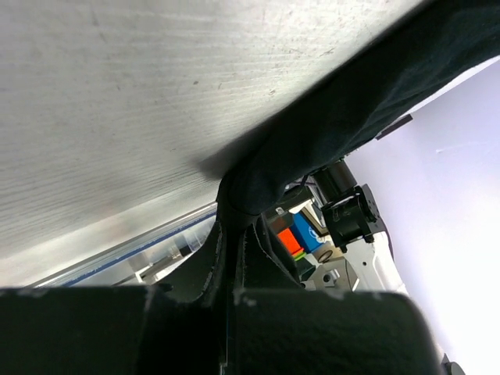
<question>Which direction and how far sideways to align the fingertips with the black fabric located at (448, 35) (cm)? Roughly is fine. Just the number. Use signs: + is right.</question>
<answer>7</answer>
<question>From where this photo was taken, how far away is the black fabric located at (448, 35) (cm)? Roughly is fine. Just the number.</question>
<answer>10</answer>
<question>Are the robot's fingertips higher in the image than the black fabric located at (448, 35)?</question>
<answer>no</answer>
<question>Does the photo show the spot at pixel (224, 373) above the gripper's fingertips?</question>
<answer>no</answer>
